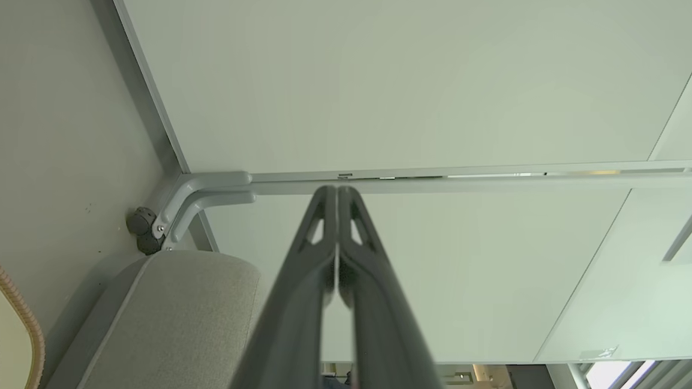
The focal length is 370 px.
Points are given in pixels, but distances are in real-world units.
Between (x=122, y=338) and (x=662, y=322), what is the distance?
1.600 m

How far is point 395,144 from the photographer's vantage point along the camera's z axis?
87.1 centimetres

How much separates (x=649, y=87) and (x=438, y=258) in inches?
25.47

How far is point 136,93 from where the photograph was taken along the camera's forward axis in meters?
0.817

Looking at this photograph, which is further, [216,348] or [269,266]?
[269,266]

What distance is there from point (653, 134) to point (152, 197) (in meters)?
1.175

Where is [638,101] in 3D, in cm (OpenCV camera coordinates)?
(61.8, -19.7, 78.9)

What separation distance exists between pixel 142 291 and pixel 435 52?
71.3cm

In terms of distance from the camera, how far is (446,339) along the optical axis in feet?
4.603

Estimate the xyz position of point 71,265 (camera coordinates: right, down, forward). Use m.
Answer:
(-0.487, 0.128, 0.628)

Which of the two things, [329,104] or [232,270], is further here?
[329,104]

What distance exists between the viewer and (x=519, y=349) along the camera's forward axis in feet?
4.739

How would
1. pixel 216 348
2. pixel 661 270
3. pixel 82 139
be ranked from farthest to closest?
pixel 661 270 > pixel 82 139 > pixel 216 348

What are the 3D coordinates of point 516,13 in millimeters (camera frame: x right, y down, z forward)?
(316, -335, 679)

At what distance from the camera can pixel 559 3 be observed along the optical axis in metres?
0.665

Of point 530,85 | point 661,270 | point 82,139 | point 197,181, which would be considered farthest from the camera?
point 661,270

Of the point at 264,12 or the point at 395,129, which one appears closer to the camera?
the point at 264,12

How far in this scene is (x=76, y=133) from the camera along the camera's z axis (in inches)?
25.23

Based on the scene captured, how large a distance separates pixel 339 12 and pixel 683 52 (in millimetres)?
675

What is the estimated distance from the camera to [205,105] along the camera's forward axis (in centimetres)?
80.4

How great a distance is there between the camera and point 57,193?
0.598m

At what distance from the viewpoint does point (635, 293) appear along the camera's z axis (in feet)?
3.924

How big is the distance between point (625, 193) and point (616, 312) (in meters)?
0.517
